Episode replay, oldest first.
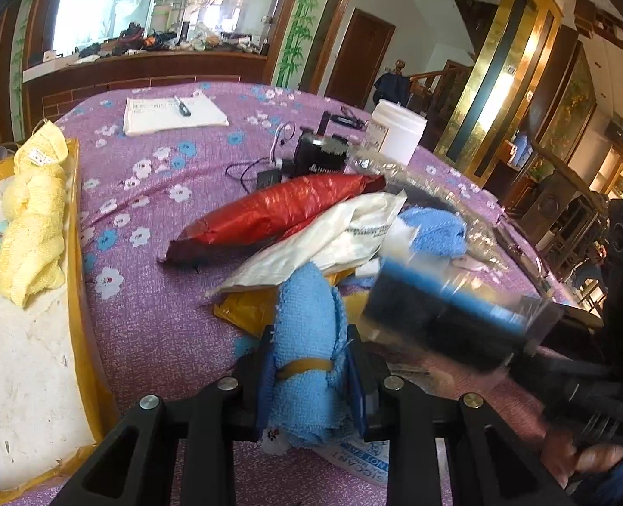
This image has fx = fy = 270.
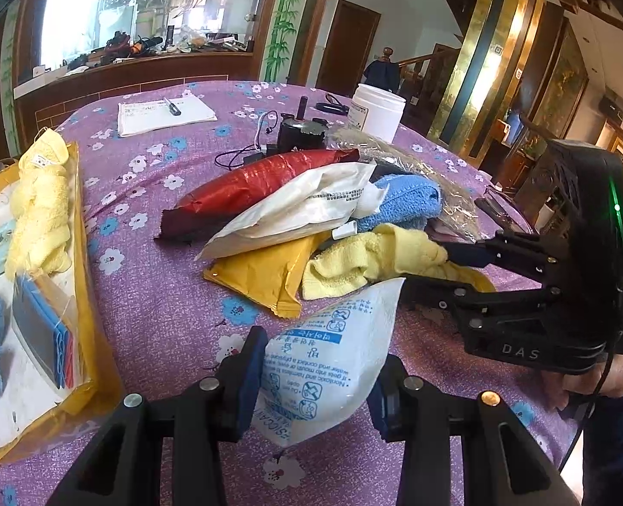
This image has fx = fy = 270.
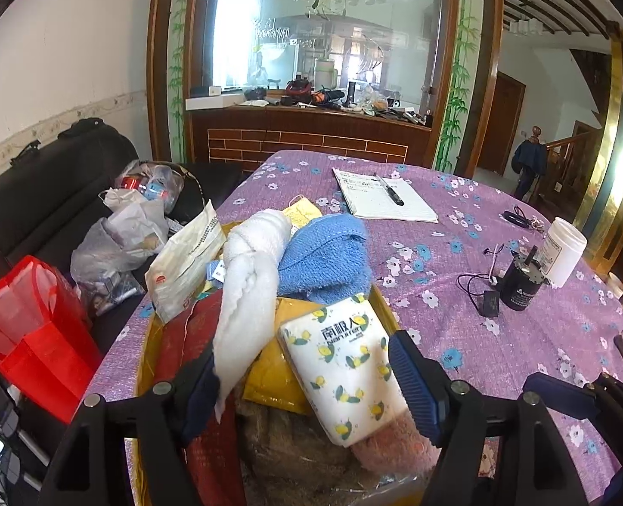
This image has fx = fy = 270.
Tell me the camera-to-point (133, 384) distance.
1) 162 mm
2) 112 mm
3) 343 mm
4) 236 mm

1

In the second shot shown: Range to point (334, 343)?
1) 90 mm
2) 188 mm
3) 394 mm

1

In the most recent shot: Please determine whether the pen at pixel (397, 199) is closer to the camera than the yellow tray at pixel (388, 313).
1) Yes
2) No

2

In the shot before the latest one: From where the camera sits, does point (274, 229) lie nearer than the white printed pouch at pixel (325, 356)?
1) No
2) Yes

1

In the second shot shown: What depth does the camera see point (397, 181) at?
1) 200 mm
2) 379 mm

1

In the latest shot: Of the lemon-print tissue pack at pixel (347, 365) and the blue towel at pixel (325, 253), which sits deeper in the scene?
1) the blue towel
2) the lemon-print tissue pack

1

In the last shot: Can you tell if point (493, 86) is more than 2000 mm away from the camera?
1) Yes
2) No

2

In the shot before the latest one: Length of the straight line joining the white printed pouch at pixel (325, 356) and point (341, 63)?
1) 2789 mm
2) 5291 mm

2

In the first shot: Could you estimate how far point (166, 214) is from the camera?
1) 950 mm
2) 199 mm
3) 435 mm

2

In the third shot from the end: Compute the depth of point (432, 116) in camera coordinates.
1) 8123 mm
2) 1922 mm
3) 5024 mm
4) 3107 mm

4

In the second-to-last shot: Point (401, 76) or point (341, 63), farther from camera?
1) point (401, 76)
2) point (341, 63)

2

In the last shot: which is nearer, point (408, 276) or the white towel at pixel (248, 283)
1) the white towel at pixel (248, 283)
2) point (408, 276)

1

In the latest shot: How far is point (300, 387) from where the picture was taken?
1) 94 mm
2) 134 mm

2

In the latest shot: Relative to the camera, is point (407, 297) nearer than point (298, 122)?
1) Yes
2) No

1

